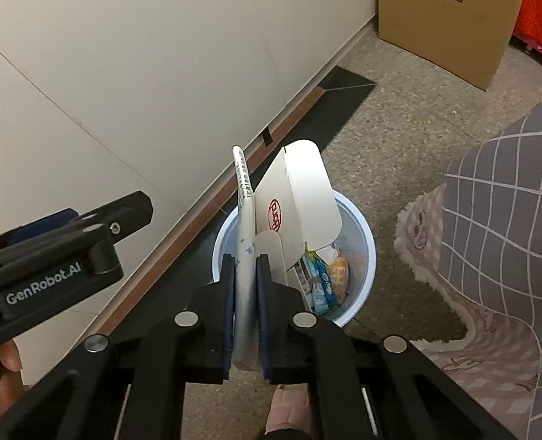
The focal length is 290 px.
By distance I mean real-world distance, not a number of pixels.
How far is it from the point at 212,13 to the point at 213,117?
0.724 ft

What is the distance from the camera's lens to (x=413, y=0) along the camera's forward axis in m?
0.606

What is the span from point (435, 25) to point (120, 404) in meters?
1.004

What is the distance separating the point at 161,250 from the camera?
723mm

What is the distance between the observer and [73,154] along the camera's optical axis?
368 millimetres

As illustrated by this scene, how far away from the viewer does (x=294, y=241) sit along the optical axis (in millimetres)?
123

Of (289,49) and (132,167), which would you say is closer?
(132,167)

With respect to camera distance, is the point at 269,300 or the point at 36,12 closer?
the point at 269,300

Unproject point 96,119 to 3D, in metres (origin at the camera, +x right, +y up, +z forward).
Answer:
(-0.262, 0.148, 0.364)

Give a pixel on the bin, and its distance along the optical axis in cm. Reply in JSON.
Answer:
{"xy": [365, 239], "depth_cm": 41.3}

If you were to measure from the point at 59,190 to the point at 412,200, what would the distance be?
2.446 ft

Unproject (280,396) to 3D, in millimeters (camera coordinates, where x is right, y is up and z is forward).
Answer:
(30, -386, 556)

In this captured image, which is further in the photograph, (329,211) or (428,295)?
(428,295)

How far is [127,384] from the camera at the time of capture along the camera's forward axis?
0.066m

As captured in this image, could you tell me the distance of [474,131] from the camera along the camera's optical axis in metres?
0.668

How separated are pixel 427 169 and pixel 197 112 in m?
0.575

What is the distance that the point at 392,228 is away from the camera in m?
0.655

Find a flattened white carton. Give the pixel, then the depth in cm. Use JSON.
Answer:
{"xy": [301, 197], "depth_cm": 12.8}

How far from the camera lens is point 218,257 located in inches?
17.65
